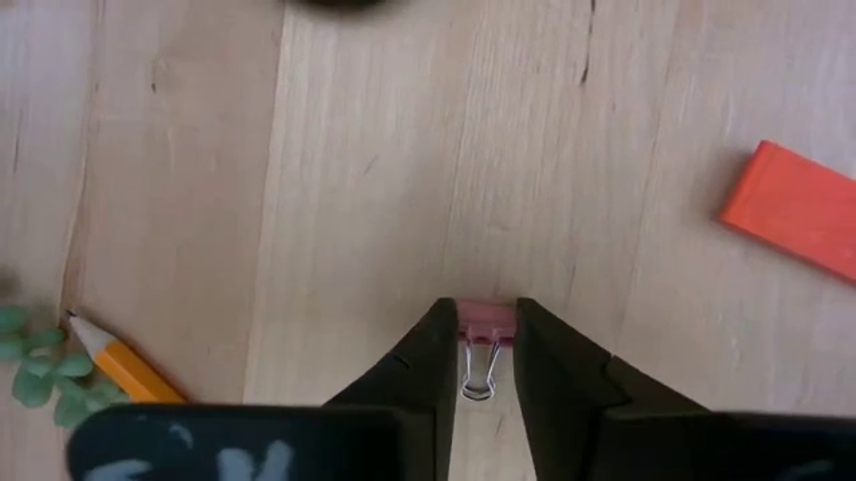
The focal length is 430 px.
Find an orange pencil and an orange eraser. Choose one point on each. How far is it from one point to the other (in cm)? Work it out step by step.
Orange pencil: pixel (117, 360), depth: about 10.5 cm
Orange eraser: pixel (792, 202), depth: about 9.4 cm
Offset across the image: about 16.1 cm
Depth offset = 10.5 - 9.4 = 1.1 cm
Straight-line distance = sqrt(offset across the image^2 + depth offset^2) = sqrt(16.1^2 + 1.1^2) = 16.1 cm
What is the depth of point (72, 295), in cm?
10.9
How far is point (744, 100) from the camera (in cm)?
9.9
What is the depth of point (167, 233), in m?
0.107
